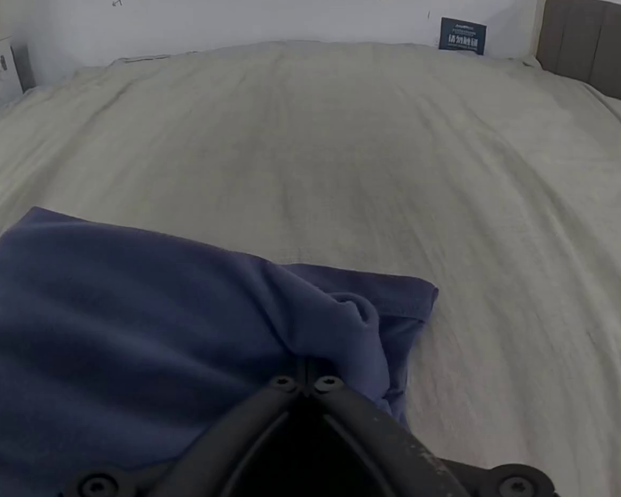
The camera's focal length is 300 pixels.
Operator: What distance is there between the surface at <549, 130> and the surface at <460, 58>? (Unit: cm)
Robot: The Euclidean distance from the surface at <549, 130> to the surface at <460, 58> measures 51.1cm.
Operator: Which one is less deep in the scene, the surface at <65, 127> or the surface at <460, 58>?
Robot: Measured from the camera, the closer of the surface at <65, 127> and the surface at <460, 58> is the surface at <65, 127>.
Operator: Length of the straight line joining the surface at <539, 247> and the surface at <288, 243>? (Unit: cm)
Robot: Between the surface at <539, 247> and the surface at <288, 243>, the distance is 16.3cm.
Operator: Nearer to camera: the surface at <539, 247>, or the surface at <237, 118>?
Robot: Out of the surface at <539, 247> and the surface at <237, 118>, closest to the camera is the surface at <539, 247>.
